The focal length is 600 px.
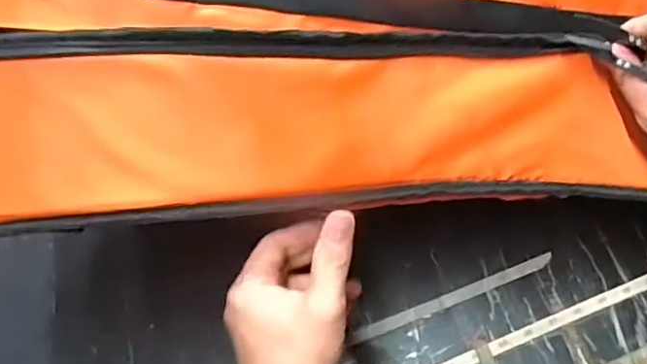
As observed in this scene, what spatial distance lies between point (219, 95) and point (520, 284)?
0.32 metres

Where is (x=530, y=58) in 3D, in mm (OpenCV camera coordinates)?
(148, -88, 402)

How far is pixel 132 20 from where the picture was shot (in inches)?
15.60

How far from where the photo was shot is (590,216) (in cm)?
55.3

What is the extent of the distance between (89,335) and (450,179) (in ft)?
1.22

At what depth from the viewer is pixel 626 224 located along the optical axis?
541 mm

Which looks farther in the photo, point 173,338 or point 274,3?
point 173,338

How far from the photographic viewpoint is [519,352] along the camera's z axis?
50.3 centimetres

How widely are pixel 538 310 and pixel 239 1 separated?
35.9cm

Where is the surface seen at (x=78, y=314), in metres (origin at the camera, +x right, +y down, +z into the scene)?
(-0.218, 0.121, 0.613)

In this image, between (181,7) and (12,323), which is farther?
(12,323)

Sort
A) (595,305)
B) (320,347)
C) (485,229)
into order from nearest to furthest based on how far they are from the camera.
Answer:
(320,347) → (595,305) → (485,229)

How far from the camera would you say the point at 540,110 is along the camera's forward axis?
0.41 meters

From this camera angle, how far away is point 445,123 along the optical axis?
0.42 metres

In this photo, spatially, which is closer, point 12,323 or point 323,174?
point 323,174

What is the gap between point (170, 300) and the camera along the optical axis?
59.4 cm

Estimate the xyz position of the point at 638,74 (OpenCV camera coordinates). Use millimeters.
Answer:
(205, -70, 354)

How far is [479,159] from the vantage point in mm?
428

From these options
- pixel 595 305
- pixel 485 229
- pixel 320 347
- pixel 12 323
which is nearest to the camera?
pixel 320 347

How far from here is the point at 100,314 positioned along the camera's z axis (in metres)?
0.61

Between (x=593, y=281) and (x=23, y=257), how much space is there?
556 millimetres

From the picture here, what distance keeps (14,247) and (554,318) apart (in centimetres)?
53.3

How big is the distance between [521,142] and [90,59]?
0.29m
